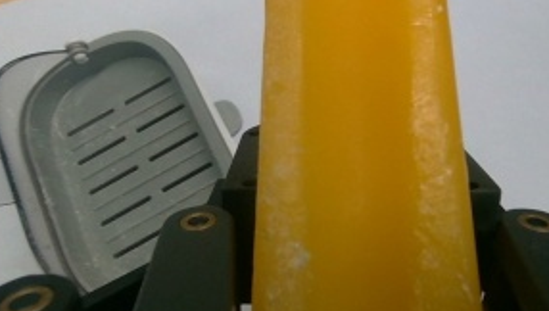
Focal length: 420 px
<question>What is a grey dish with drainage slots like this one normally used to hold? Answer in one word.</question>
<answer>Soap</answer>
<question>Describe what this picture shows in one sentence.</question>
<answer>A long yellow-orange bar is seen close up in front of a dark gripper, with a grey slotted dish on a pale surface to the left.</answer>
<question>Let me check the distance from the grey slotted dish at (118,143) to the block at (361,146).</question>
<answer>~158 mm</answer>
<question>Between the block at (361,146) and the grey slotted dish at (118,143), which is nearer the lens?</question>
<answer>The block</answer>
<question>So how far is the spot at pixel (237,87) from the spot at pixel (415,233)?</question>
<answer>~200 mm</answer>
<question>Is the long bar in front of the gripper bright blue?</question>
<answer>No, the long bar is yellow-orange.</answer>
